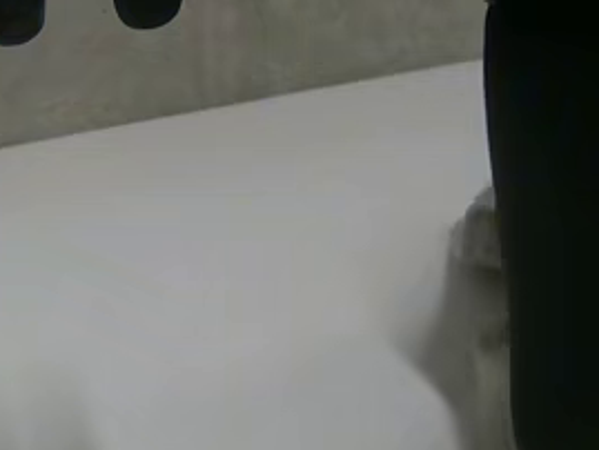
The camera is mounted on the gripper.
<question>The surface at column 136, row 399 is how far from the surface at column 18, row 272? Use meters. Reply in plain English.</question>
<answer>From the surface at column 18, row 272 to the surface at column 136, row 399 it is 0.152 m.</answer>
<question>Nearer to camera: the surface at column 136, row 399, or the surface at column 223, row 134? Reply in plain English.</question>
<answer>When the surface at column 136, row 399 and the surface at column 223, row 134 are compared by distance to the camera, the closer is the surface at column 136, row 399.</answer>
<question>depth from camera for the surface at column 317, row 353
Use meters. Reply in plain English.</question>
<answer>In camera coordinates, the surface at column 317, row 353 has a depth of 0.342 m.</answer>
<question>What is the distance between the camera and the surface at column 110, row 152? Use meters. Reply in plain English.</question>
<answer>From the lens, the surface at column 110, row 152 is about 0.639 m away.</answer>
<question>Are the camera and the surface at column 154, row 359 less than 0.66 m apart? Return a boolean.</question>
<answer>True</answer>
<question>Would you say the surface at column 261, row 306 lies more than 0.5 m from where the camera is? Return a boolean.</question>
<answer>False</answer>
